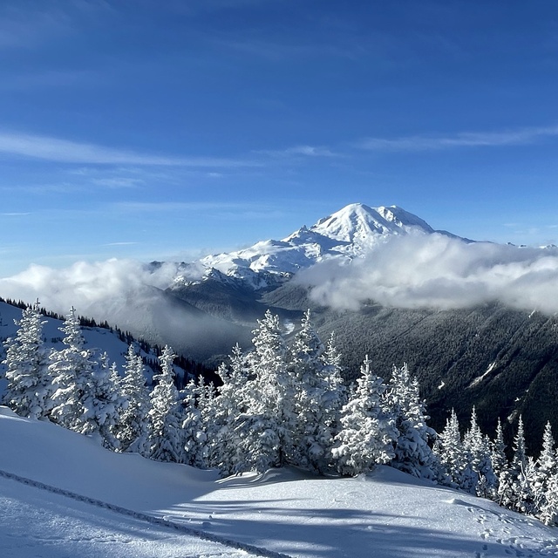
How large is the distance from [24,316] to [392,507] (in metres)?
37.7

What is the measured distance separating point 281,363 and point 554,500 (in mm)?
47386

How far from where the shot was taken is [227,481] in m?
35.4

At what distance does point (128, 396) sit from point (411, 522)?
107ft

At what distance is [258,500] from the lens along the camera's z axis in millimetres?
26016

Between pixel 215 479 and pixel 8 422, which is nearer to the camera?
pixel 8 422

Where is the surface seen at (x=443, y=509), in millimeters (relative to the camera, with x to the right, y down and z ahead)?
(8857, 12429, 23203)

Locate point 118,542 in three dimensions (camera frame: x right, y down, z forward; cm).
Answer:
(-556, 912, 1488)

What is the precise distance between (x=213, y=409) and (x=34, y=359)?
18150 millimetres

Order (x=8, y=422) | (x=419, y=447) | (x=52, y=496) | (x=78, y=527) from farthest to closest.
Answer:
(x=419, y=447)
(x=8, y=422)
(x=52, y=496)
(x=78, y=527)

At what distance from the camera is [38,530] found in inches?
575

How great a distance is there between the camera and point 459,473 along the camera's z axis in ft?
202

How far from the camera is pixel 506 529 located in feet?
68.3

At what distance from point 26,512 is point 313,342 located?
75.1ft

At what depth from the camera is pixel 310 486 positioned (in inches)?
1104

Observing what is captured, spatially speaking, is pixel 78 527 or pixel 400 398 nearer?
pixel 78 527

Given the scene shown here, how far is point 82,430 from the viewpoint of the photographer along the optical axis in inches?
1485

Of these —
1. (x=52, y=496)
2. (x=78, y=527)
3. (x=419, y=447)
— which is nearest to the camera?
(x=78, y=527)

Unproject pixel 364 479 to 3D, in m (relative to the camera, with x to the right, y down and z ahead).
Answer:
(6.08, 14.31, 30.78)

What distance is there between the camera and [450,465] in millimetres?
62344

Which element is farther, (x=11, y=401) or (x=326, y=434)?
(x=11, y=401)

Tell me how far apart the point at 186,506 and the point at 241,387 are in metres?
16.6

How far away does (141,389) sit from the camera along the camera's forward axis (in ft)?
150
